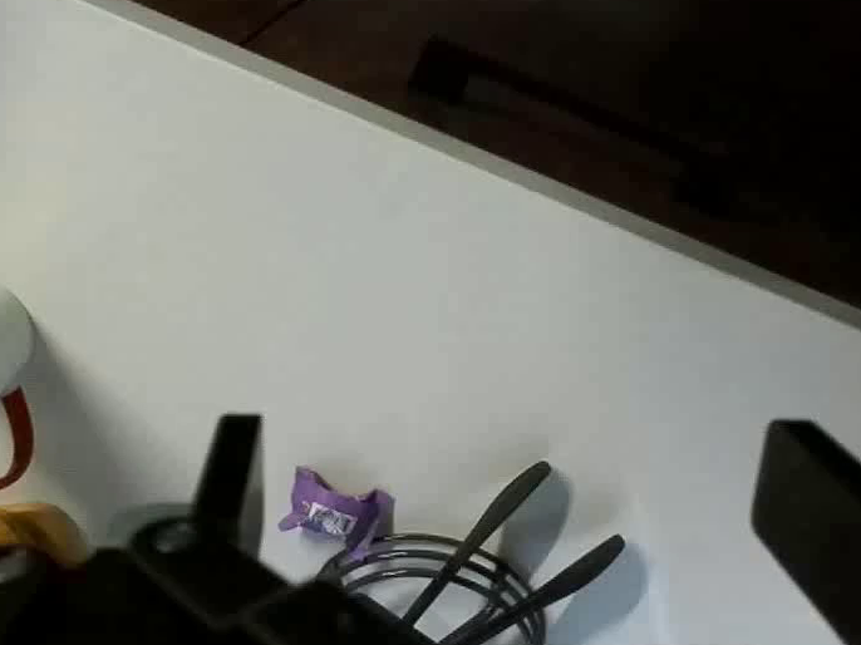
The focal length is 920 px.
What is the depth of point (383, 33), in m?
1.360
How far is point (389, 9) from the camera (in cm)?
134.3
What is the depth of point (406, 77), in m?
0.595
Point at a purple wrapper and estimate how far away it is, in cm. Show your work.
Position in the image: (342, 517)
Edge pixels: (292, 499), (384, 529)
Size in pixels = √((384 - 292)² + (529 - 499)²) = 97 px
Real size ≈ 6.3 cm
Distance from the camera = focal length × real size / size in pixels = 920 × 6.3 / 97 = 59.8 cm
